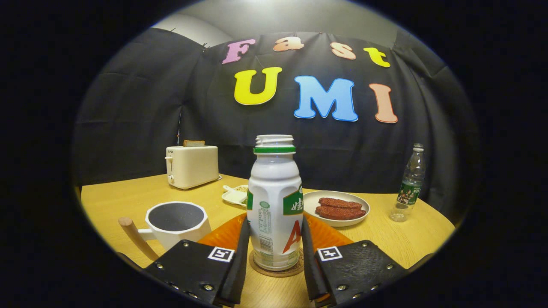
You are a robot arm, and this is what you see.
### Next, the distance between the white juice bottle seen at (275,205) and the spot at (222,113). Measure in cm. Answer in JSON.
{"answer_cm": 76.5}

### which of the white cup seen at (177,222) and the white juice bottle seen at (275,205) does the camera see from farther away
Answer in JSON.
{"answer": "white cup"}

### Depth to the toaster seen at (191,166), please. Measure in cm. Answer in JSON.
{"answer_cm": 43.2}

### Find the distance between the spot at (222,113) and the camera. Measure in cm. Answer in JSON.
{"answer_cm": 71.6}

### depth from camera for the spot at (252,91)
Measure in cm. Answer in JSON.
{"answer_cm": 65.7}

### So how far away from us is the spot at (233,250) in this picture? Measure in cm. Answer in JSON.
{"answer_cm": 6.6}

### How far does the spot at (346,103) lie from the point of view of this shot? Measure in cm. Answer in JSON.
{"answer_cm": 54.2}

